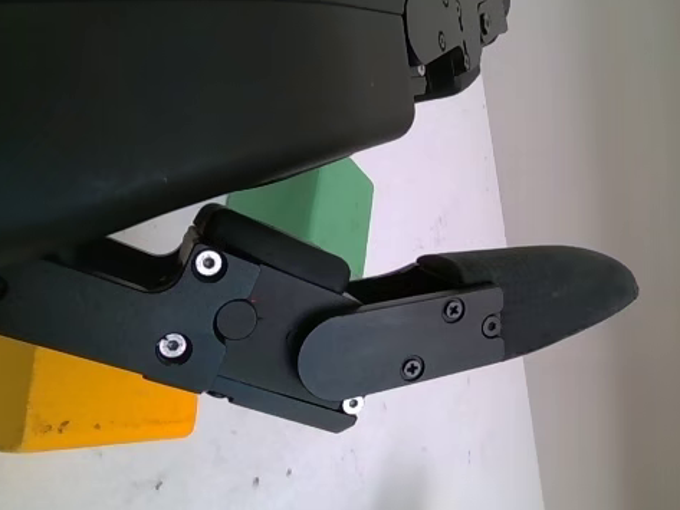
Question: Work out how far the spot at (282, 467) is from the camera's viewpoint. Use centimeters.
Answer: 25.7 cm.

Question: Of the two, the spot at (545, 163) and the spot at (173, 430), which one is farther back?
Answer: The spot at (545, 163).

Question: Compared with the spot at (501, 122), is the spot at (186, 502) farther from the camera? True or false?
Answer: False.

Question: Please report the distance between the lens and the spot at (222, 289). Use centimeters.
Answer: 7.7 cm.

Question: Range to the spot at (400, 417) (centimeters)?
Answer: 35.8 cm.

